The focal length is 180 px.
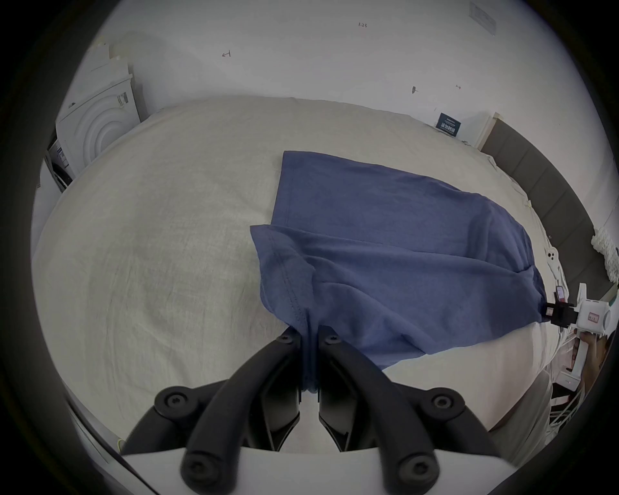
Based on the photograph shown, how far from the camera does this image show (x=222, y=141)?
32.7 cm

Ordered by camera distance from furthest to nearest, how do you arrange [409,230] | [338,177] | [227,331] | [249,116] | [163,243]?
[249,116], [338,177], [409,230], [163,243], [227,331]

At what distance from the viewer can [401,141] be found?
0.433m

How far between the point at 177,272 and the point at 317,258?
0.515 feet

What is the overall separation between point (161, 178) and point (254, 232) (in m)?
0.252

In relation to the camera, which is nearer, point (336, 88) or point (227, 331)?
point (227, 331)

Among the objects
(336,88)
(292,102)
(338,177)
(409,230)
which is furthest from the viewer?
(336,88)

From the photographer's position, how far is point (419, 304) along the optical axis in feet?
0.561

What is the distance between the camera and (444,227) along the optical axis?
0.790 feet

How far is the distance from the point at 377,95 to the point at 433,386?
1121 mm

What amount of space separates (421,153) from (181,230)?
1.903 ft

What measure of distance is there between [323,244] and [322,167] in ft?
0.514

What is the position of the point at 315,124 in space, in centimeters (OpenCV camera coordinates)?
(1.5, -32.6, 41.3)

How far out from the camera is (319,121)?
43.4 cm

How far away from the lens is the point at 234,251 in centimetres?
19.2

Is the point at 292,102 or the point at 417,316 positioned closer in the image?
the point at 417,316

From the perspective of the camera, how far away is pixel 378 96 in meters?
0.694

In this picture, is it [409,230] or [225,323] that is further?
[409,230]

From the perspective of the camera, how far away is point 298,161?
0.281 meters

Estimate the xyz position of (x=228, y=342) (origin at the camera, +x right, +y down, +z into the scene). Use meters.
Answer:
(-0.074, 0.086, 0.142)

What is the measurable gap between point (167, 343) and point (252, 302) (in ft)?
0.338

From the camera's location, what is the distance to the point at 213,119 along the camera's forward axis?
42.2 cm

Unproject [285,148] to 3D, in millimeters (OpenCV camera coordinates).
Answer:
(-47, -193, 318)
